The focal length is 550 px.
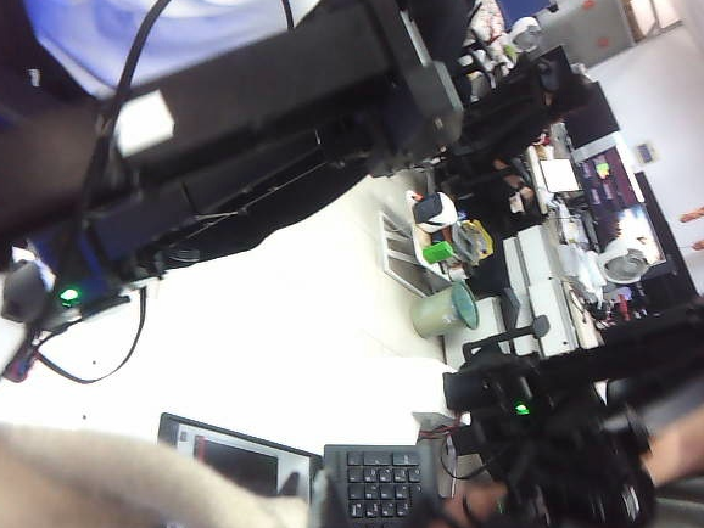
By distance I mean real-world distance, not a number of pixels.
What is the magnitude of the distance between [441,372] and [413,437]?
0.107 meters

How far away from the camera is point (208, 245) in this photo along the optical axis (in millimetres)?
352

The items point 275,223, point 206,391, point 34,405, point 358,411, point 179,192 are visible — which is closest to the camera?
point 179,192

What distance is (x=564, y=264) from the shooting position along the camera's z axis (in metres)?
2.808

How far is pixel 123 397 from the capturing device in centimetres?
53.0

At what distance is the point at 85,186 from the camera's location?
22.4 cm

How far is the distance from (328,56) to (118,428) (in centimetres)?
41.4

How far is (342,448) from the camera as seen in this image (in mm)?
673

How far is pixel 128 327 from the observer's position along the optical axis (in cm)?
56.3

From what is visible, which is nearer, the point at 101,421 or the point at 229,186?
the point at 229,186

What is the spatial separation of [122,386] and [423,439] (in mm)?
412

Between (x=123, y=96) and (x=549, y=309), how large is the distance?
2575mm

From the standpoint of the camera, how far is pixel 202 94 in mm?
235

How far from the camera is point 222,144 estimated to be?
236 millimetres

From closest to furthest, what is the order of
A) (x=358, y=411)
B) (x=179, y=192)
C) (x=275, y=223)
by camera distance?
(x=179, y=192) < (x=275, y=223) < (x=358, y=411)

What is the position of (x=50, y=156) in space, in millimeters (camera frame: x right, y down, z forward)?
(-119, -43, 222)

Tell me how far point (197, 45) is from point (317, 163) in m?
0.522

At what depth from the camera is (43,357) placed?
18.97 inches

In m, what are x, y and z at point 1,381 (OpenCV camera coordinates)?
(-0.278, 0.093, 0.448)

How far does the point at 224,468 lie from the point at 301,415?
202mm

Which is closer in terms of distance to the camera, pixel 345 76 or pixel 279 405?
pixel 345 76

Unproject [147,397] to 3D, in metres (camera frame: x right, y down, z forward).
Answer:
(-0.200, 0.131, 0.551)
